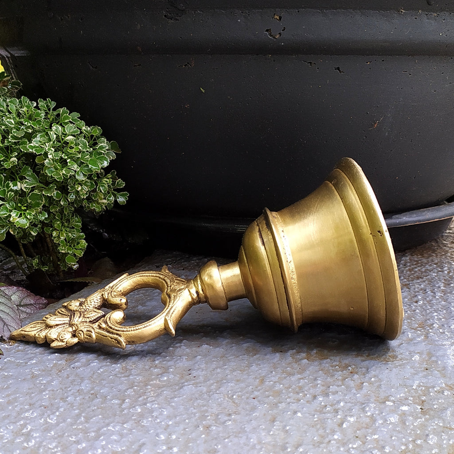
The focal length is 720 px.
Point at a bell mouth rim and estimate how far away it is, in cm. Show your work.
Location: (379, 246)
Opposite edges: (352, 158), (400, 333)
Size in pixels = sqrt((400 - 352)**2 + (333 - 158)**2) = 181 px
Actual size ~ 8.7 cm
Distance from the camera = focal length * actual size / size in pixels = 720 * 8.7 / 181 = 34.6 cm
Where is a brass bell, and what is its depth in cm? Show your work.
Location: (267, 272)
Opposite edges: (13, 338), (389, 242)
Size in pixels = sqrt((389 - 13)**2 + (338 - 242)**2) = 388 px
Actual size ~ 19.6 cm
Distance from the camera = focal length * actual size / size in pixels = 720 * 19.6 / 388 = 36.4 cm
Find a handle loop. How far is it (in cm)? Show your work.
Location: (111, 323)
Opposite edges: (10, 337), (201, 291)
Size in pixels = sqrt((201 - 10)**2 + (337 - 291)**2) = 196 px
Actual size ~ 10.3 cm
Distance from the camera = focal length * actual size / size in pixels = 720 * 10.3 / 196 = 37.8 cm
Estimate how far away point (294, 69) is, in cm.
40.5
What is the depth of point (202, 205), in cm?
46.9
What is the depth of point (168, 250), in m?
0.524
